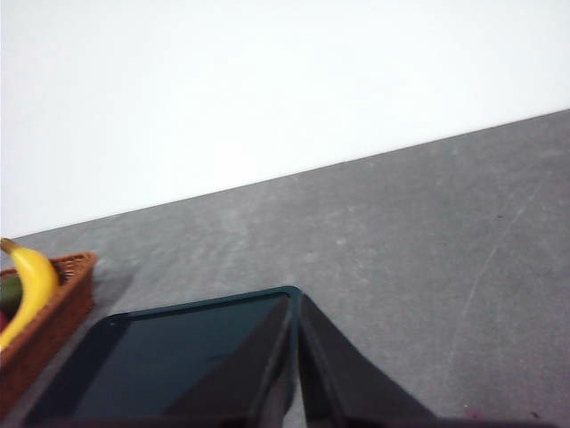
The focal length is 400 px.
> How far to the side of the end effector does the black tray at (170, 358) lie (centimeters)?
12.4 centimeters to the left.
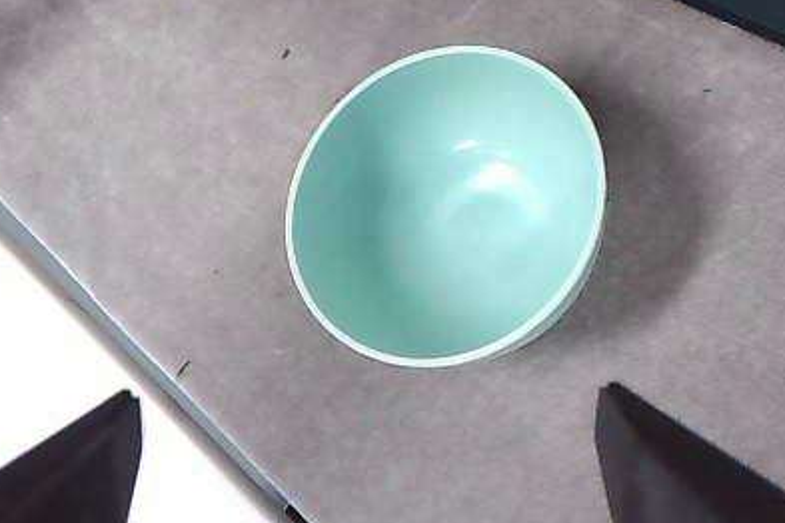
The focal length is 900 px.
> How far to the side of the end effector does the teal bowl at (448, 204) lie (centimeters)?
3.3 centimeters to the right.
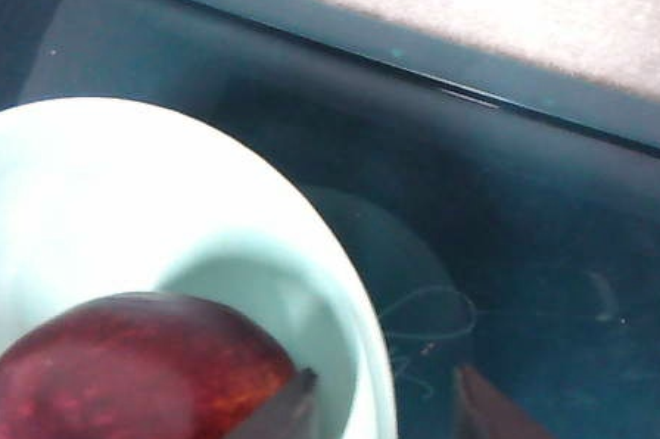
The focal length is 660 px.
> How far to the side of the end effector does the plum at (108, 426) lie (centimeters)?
4.5 centimeters to the left.
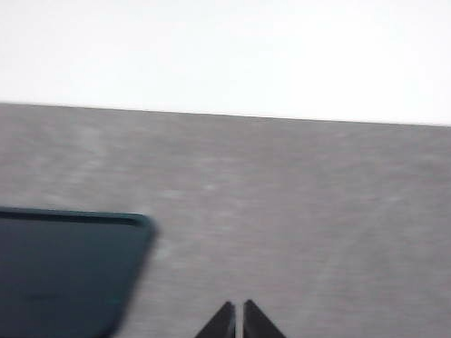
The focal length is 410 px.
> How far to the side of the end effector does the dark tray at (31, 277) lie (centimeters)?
16.1 centimeters to the left.
